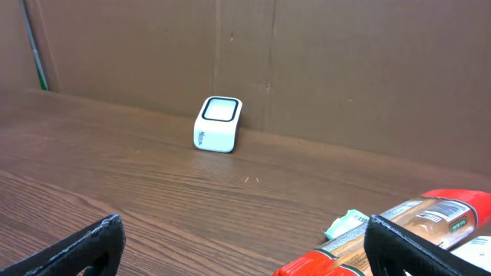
(1) How far does the TCP still need to travel forward to reach the level of the pale green packet seen at 355,218?
Solution: 20 centimetres
(2) Do I correct left or right to get aligned with the pale green packet seen at 355,218?
Solution: Right
(3) Looking down the gripper's axis, how far ahead of the tips is the barcode seen at 449,210?
Solution: 15 centimetres
(4) what sideways move puts the gripper in line with the barcode seen at 449,210?
Solution: 23 centimetres right
